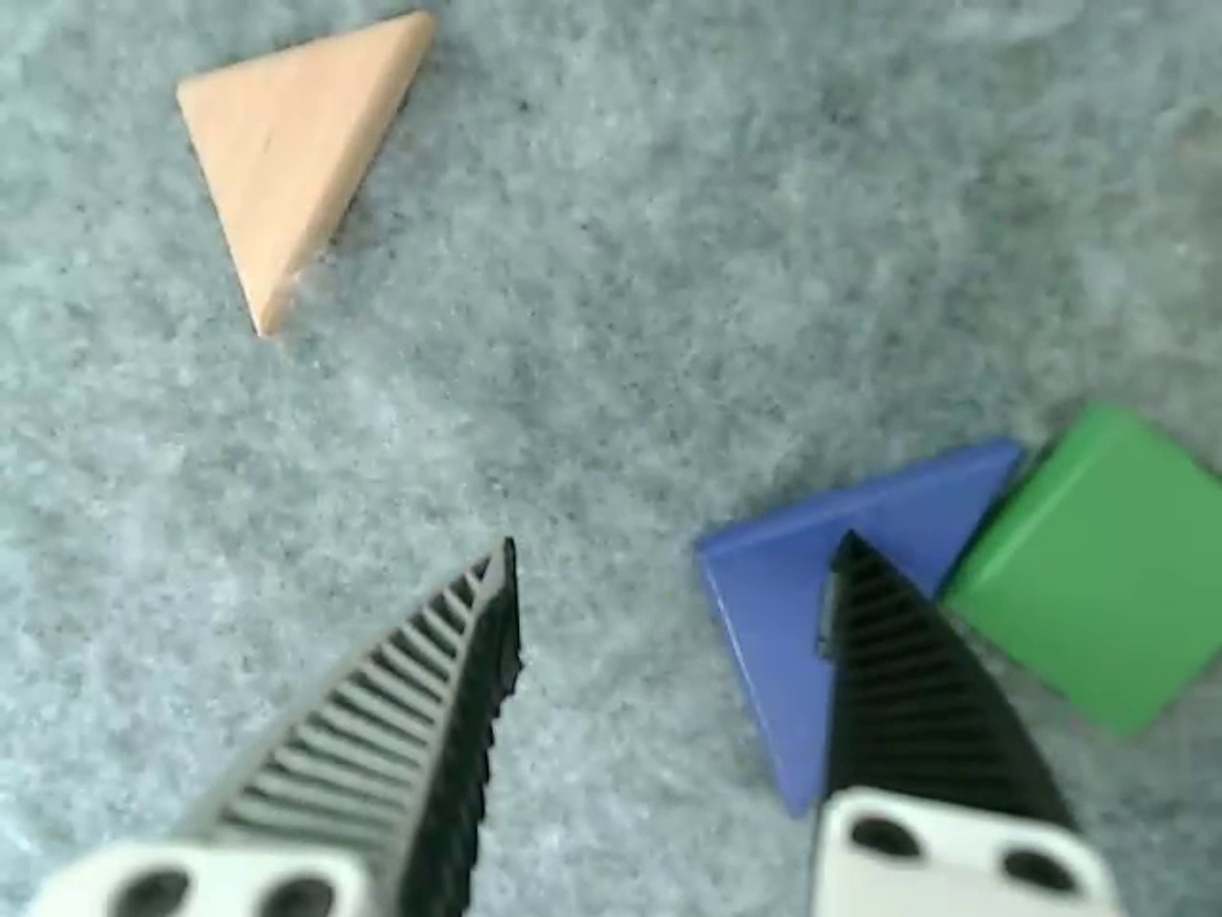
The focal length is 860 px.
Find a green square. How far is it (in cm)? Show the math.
Pixel: (1093, 577)
Endpoints: (1036, 671), (1199, 466)
Size in pixels = √((1199 - 1036)² + (671 - 466)²) = 262 px
Physical size ≈ 3.5 cm
Depth = focal length × physical size / size in pixels = 860 × 3.5 / 262 = 11.5 cm
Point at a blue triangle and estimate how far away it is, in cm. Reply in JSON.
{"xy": [766, 564], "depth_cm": 12.5}
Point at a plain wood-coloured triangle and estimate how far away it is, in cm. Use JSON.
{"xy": [287, 125], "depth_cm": 11.5}
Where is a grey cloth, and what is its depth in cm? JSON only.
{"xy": [680, 266], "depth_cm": 12.4}
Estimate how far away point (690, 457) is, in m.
0.131
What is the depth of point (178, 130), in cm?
12.6
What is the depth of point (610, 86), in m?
0.120
